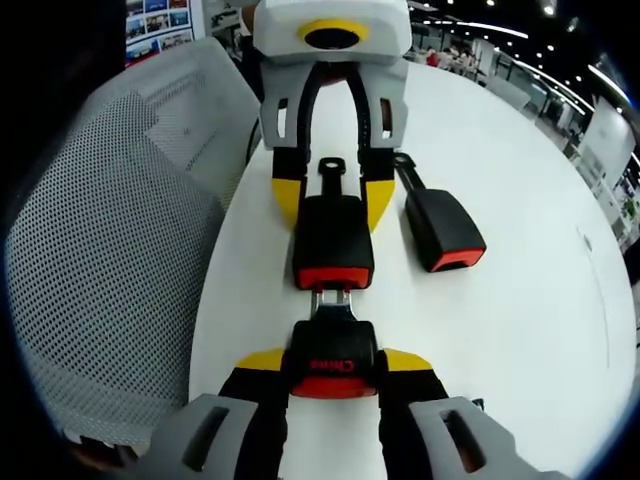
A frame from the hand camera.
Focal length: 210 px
Please tell me the depth of the spot at pixel column 488, row 237 as seen from the camera.
A) 3.9 inches
B) 7.1 inches
C) 2.2 inches
D) 12.9 inches
Answer:
B)
Tell me the distance from the viewpoint to the spot at pixel column 453, row 165.
A) 17.6 inches
B) 9.6 inches
Answer:
B)
From where this photo was taken, how far away is the spot at pixel column 450, row 137?
A) 21.6 inches
B) 40.9 inches
C) 11.5 inches
Answer:
C)
